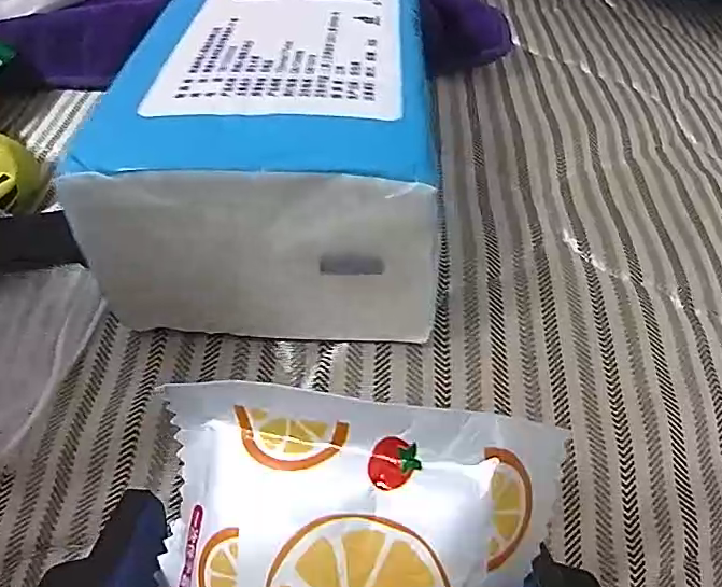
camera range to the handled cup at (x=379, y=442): Not in the image.
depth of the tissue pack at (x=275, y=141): 0.144 m.
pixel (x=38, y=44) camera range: 0.271 m.
